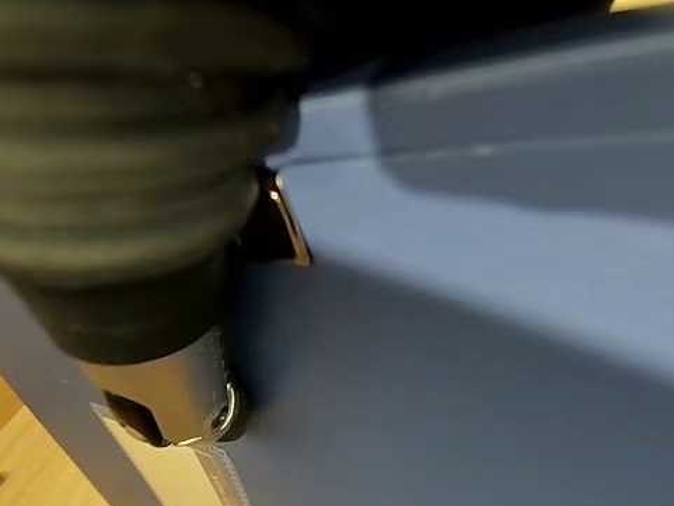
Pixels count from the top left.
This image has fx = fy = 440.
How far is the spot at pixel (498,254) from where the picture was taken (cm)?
~6.6 cm.
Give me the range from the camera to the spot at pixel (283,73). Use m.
~0.066 m.
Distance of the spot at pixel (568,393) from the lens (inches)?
~2.9 in.
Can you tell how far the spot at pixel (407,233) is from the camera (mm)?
~65 mm.
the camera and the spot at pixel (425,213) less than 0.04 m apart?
No.
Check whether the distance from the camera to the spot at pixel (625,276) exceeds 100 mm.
No.
